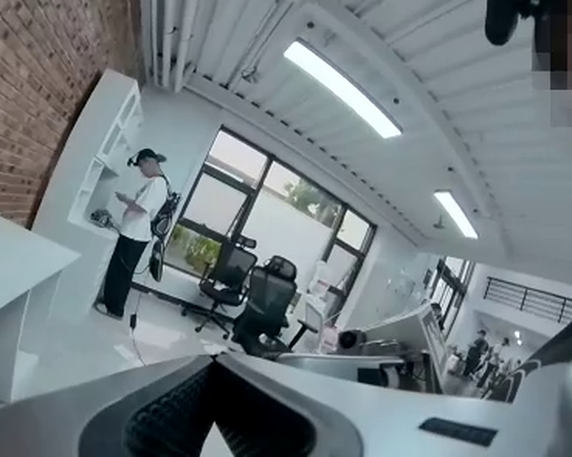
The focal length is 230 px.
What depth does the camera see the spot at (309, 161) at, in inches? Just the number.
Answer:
149
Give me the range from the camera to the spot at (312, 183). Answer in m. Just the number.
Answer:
4.06
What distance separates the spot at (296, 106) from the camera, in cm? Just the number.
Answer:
281
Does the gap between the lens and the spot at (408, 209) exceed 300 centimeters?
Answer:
yes
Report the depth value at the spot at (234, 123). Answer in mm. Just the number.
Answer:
3095
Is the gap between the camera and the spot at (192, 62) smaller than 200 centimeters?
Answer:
no
